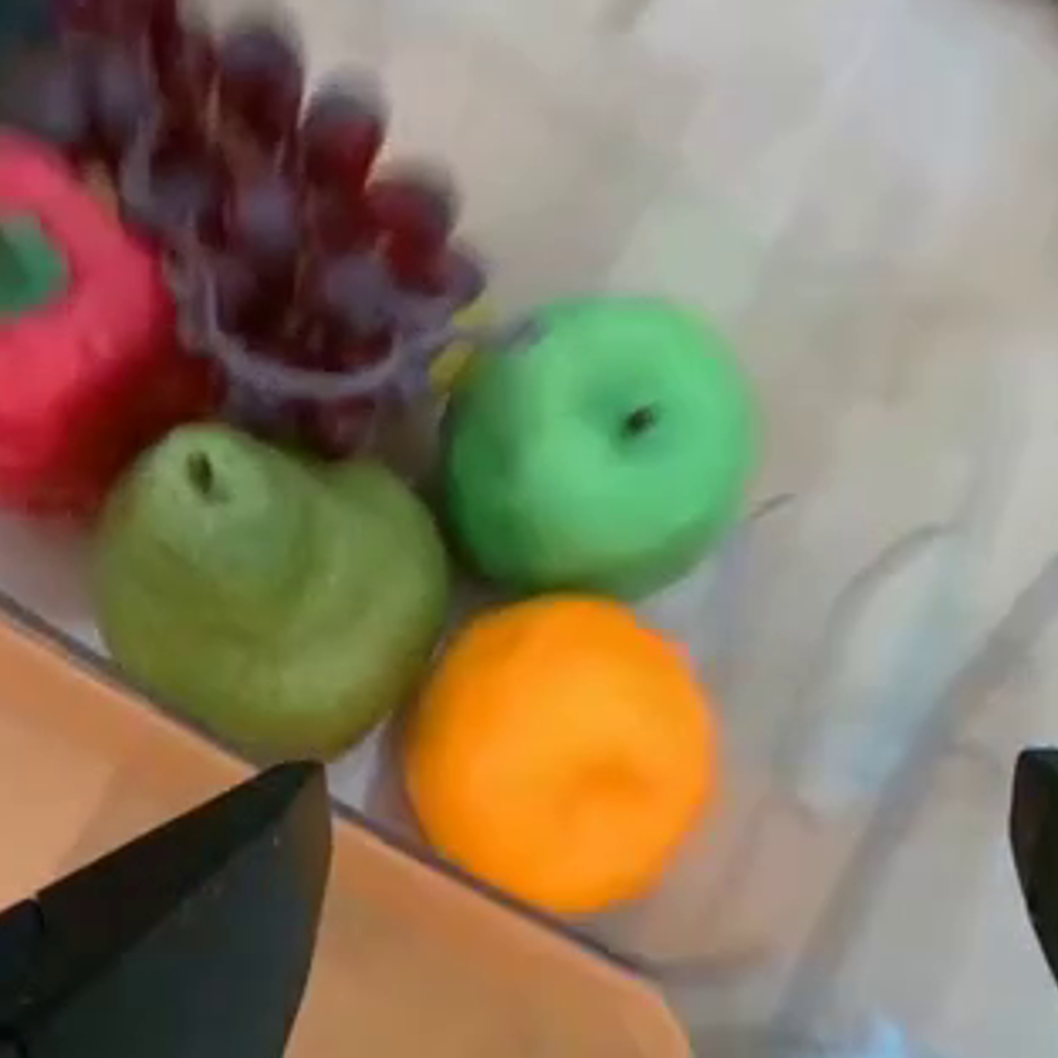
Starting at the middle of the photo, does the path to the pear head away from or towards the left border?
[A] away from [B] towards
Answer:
[B] towards
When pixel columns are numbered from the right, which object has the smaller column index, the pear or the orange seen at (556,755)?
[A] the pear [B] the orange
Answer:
[B] the orange
